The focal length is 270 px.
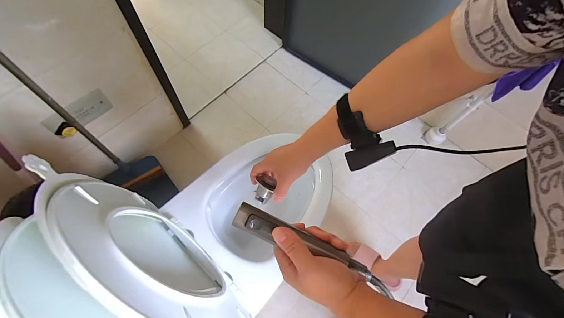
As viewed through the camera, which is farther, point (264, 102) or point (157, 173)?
point (264, 102)

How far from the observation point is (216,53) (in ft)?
4.83

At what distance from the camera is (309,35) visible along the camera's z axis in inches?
54.74

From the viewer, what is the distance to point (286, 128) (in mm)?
1322

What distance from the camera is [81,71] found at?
75.4cm

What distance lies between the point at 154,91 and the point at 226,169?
482mm

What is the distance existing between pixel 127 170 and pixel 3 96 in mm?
452

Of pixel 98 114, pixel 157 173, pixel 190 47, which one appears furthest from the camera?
pixel 190 47

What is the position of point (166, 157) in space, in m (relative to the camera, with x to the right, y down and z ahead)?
(-0.517, -0.007, 1.201)

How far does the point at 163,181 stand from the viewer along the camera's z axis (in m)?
1.09

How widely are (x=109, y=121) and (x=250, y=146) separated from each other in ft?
1.73

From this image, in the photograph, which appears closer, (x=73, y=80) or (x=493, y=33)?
(x=493, y=33)

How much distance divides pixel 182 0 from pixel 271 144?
1.39m

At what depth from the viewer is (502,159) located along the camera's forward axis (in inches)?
44.75

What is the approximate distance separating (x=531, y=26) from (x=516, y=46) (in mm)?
18

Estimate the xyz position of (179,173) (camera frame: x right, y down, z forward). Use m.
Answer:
(-0.457, 0.066, 1.197)

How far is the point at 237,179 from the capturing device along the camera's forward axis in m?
0.84

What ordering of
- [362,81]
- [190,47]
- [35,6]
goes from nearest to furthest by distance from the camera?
[362,81] → [35,6] → [190,47]

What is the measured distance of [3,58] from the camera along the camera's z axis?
20.78 inches

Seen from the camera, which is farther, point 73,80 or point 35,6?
point 73,80

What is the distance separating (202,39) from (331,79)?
798mm

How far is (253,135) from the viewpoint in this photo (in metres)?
1.30

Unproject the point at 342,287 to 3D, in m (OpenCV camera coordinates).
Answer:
(0.061, 0.128, 0.269)
